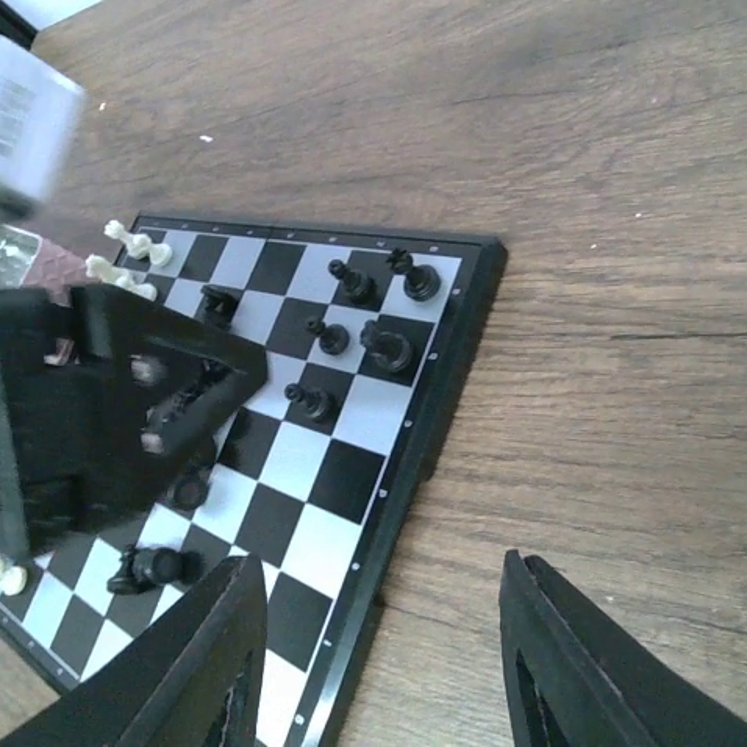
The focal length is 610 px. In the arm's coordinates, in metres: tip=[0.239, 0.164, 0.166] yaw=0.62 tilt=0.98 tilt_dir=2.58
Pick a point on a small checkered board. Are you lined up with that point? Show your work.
Small checkered board: at (307, 496)
Where the gripper would land if lowered vertically: (595, 629)
Gap right in the picture: about -0.115 m
Gap up in the picture: about 0.058 m
Picture right, in the arm's axes = (cos(yaw), sin(yaw)) = (cos(0.62), sin(0.62)) = (0.814, 0.581)
Picture up, in the arm's axes = (-sin(yaw), cos(yaw)) = (-0.581, 0.814)
Move = gap right * picture right + gap up * picture up = -0.115 * (0.814, 0.581) + 0.058 * (-0.581, 0.814) = (-0.127, -0.020) m
Goal = tip + move = (0.239, 0.164) + (-0.127, -0.020) = (0.112, 0.144) m
Length of the move = sqrt((-0.127)^2 + (-0.020)^2) = 0.129 m
Lined up (within 0.02 m)? 0.129 >= 0.02, so no
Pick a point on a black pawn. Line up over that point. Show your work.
Black pawn: at (422, 282)
Where the gripper would land if lowered vertically: (595, 629)
Gap right in the picture: about -0.048 m
Gap up in the picture: about 0.145 m
Picture right, in the arm's axes = (cos(yaw), sin(yaw)) = (cos(0.62), sin(0.62)) = (0.814, 0.581)
Picture up, in the arm's axes = (-sin(yaw), cos(yaw)) = (-0.581, 0.814)
Move = gap right * picture right + gap up * picture up = -0.048 * (0.814, 0.581) + 0.145 * (-0.581, 0.814) = (-0.123, 0.090) m
Goal = tip + move = (0.239, 0.164) + (-0.123, 0.090) = (0.116, 0.254) m
Length of the move = sqrt((-0.123)^2 + 0.090^2) = 0.152 m
Lined up before moving (within 0.02 m)? 0.152 >= 0.02, so no
